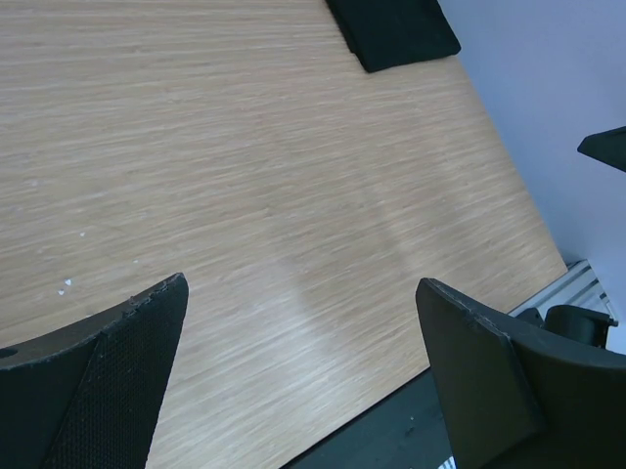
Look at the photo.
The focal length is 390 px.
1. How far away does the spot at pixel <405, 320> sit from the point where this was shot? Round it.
0.53 m
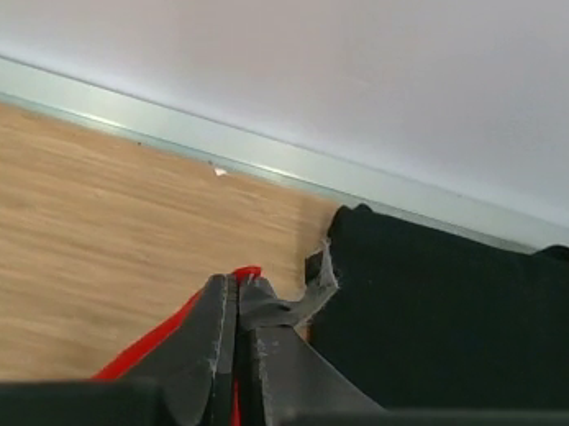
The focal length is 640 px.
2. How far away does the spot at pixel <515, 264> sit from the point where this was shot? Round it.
0.36 m
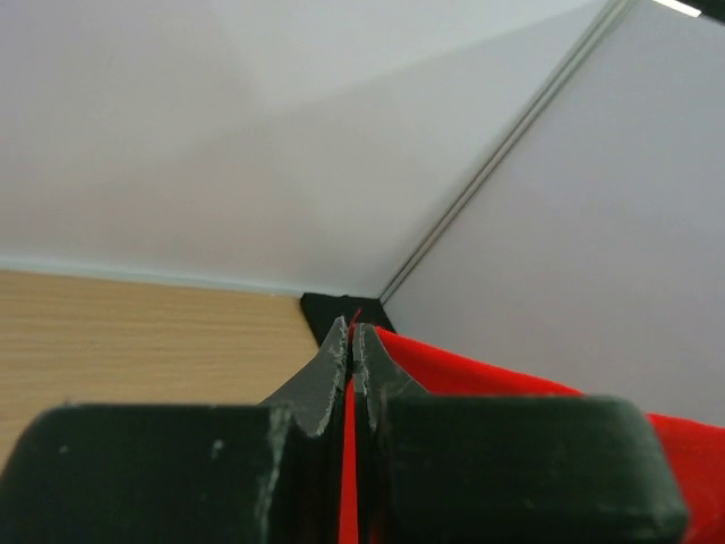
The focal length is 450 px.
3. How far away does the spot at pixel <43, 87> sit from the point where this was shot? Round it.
0.59 m
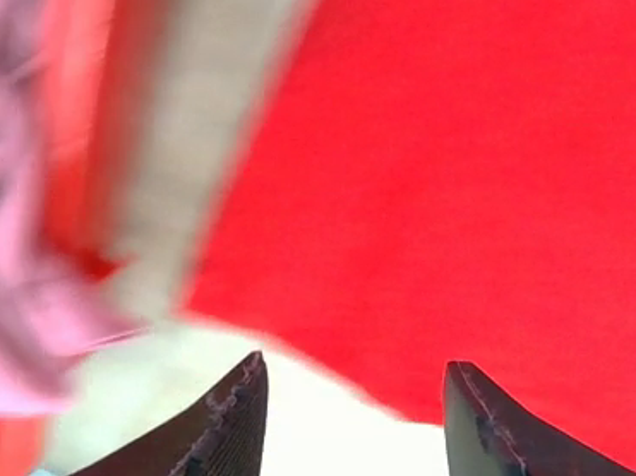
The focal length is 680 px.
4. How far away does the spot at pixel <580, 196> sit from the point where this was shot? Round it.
0.23 m
